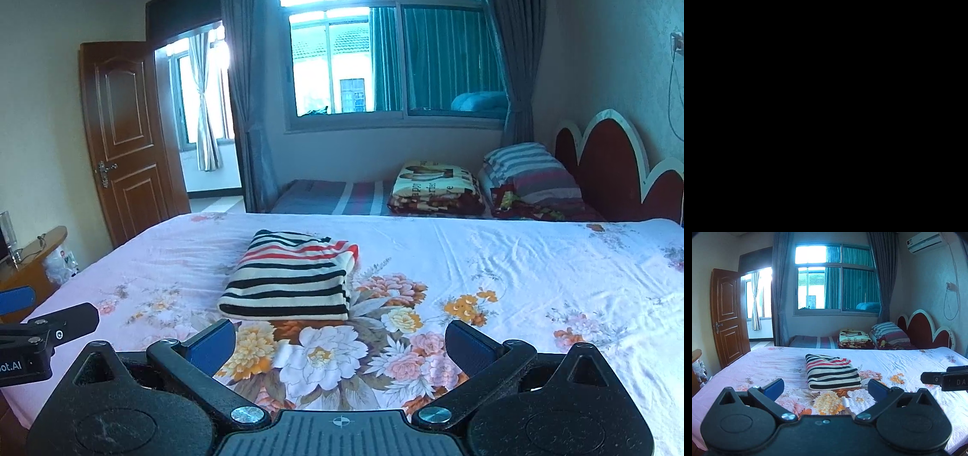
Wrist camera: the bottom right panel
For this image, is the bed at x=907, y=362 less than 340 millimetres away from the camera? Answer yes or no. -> No.
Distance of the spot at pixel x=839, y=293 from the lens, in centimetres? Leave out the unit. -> 220.3
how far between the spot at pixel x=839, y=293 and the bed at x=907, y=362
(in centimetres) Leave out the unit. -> 189.2
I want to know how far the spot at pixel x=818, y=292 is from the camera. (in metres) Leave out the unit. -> 2.264
